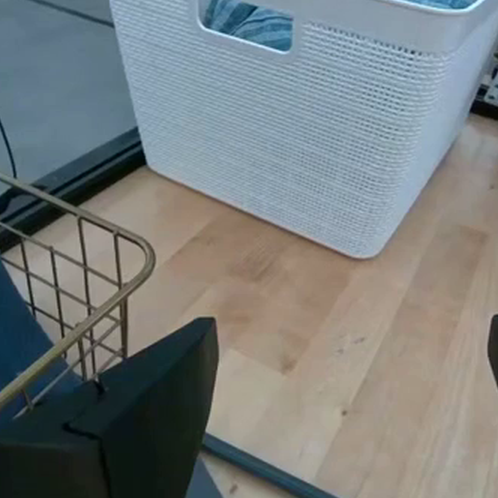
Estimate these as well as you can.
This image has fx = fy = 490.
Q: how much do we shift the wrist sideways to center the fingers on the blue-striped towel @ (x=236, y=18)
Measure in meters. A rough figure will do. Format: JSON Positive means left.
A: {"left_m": 0.07}
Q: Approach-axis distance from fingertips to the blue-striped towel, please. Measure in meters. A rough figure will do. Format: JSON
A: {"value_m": 0.34}
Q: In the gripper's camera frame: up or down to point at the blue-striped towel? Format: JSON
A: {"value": "up"}
